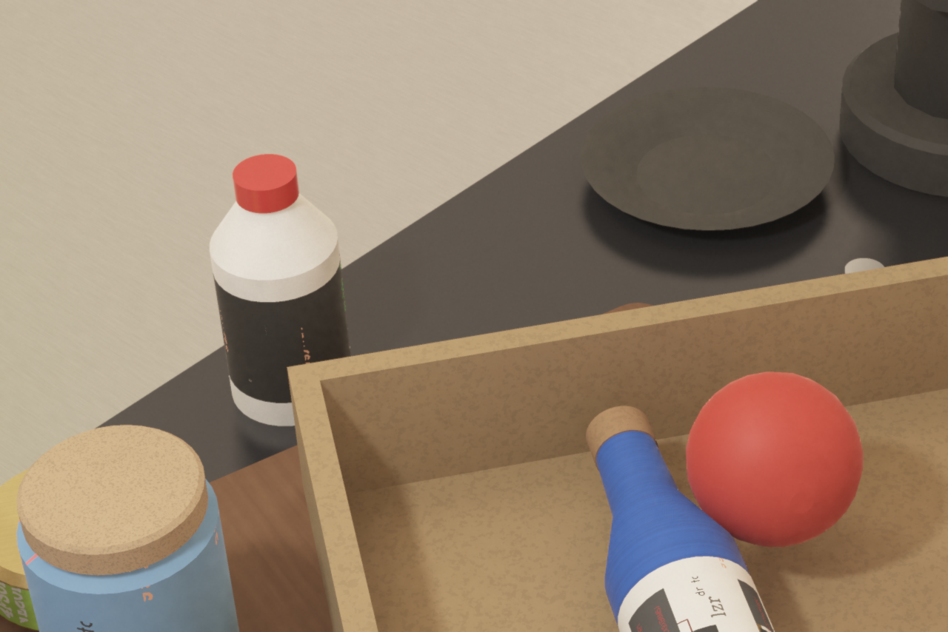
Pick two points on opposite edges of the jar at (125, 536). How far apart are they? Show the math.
Actual span ≈ 7.8 cm
Endpoints: (20, 554), (220, 521)
Apparent span = sqrt((220 - 20)^2 + (554 - 521)^2) = 203 px
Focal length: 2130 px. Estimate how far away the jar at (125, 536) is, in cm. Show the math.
Distance = focal length * actual span / apparent span = 2130 * 7.8 / 203 = 81.8 cm
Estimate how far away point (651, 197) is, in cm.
118.0
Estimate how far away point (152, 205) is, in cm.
261.7
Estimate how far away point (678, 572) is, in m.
0.87
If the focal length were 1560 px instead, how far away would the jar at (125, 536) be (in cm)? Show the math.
Distance = focal length * actual span / apparent span = 1560 * 7.8 / 203 = 59.9 cm
